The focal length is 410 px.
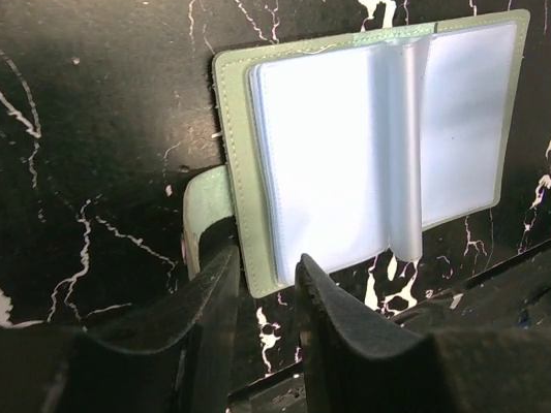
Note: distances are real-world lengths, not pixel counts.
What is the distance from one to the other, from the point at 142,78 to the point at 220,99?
0.027m

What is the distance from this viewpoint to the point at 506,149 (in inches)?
9.26

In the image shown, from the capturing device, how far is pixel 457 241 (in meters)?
0.244

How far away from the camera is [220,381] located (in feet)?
0.352

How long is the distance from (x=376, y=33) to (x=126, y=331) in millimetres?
149

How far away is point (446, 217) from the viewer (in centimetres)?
22.1

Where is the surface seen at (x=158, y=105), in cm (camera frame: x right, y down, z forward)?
(-4.0, -3.5, 14.0)

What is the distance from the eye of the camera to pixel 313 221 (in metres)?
0.172

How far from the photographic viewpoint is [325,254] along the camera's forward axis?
0.182 meters

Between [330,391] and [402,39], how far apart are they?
0.147 metres

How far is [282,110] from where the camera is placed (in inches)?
5.89

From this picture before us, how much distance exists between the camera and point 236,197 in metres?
0.159

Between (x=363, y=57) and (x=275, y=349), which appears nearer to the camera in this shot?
(x=363, y=57)

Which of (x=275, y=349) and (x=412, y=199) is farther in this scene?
(x=275, y=349)

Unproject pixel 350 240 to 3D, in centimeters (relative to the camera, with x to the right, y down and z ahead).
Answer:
(3.4, 1.5, 18.3)

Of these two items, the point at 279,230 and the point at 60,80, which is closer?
the point at 60,80

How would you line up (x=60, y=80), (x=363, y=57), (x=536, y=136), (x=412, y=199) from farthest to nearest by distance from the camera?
1. (x=536, y=136)
2. (x=412, y=199)
3. (x=363, y=57)
4. (x=60, y=80)

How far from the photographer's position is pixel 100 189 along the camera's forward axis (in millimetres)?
140

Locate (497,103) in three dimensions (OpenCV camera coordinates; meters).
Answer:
(0.116, -0.054, 0.211)

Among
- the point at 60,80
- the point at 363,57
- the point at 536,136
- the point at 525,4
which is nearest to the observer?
the point at 60,80

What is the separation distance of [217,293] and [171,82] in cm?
7.8

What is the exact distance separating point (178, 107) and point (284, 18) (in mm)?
52
